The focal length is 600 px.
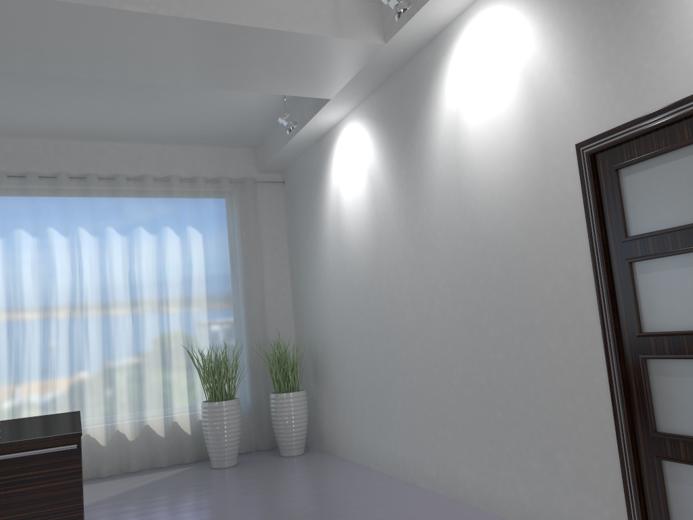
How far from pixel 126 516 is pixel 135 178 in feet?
11.7

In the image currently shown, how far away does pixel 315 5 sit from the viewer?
405 cm

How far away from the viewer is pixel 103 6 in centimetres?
347

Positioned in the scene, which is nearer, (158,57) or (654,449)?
(654,449)

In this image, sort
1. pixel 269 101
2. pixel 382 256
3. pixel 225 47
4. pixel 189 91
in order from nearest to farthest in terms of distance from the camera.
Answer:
pixel 225 47 → pixel 382 256 → pixel 189 91 → pixel 269 101

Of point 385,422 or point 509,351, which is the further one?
point 385,422

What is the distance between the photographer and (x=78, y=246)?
6225mm

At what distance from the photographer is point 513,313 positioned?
11.6ft

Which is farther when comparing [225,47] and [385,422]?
[385,422]

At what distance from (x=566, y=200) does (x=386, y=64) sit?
6.64 ft

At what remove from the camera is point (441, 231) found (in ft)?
13.8

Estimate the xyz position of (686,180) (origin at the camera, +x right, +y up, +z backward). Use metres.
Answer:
(1.46, 0.34, -2.57)

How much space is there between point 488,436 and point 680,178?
1977 millimetres

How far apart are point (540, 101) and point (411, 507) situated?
274 centimetres

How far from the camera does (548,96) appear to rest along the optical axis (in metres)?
3.23

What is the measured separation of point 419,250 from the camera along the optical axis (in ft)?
14.7

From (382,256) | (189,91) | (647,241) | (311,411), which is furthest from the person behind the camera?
(311,411)

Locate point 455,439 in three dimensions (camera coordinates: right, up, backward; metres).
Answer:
(0.75, -1.24, -4.14)

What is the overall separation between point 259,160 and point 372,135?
2.37m

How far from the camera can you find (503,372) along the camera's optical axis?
12.0ft

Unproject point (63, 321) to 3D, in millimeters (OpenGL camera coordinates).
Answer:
(-2839, -622, -6031)

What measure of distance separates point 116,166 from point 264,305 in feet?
7.33

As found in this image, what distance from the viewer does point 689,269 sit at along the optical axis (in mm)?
2569
